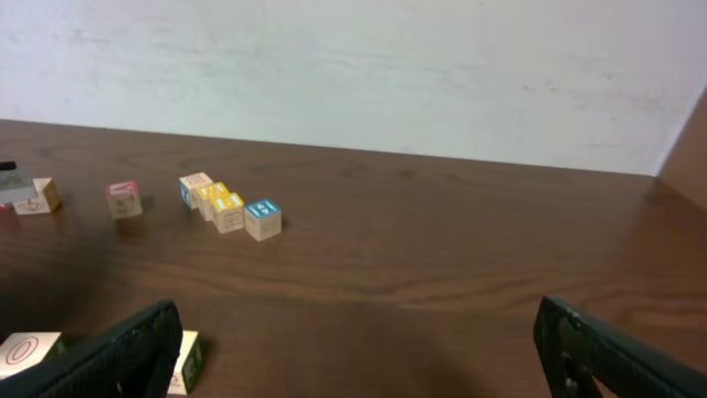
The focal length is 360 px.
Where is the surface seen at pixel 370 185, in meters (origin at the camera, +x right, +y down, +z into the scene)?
(0.029, -0.018, 0.515)

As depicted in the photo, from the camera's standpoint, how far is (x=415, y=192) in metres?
0.508

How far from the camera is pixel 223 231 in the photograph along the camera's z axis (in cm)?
39.2

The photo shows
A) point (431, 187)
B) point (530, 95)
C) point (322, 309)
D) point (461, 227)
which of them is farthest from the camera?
point (530, 95)

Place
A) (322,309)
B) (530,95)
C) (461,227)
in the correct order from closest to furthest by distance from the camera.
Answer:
(322,309) → (461,227) → (530,95)

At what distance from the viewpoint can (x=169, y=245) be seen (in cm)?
36.6

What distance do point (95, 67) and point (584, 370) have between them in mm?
702

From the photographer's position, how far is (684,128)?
0.592 m

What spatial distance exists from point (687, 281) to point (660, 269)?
2.5cm

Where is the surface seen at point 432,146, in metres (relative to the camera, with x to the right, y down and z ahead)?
(0.141, -0.087, 0.615)

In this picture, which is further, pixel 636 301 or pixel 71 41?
pixel 71 41

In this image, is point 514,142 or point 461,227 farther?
point 514,142

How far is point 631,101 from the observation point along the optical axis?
57.4 cm

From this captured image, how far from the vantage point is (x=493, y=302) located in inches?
13.31

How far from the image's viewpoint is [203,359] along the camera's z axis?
261 mm

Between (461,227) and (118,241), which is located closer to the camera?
(118,241)

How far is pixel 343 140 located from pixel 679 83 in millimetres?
541

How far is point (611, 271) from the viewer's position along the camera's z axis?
0.395 metres

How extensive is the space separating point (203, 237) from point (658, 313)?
0.464 metres

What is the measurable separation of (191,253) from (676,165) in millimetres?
764

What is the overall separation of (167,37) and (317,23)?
227 mm

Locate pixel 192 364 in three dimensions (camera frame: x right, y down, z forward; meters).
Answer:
(-0.107, 0.114, 0.243)

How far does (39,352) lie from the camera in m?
0.223
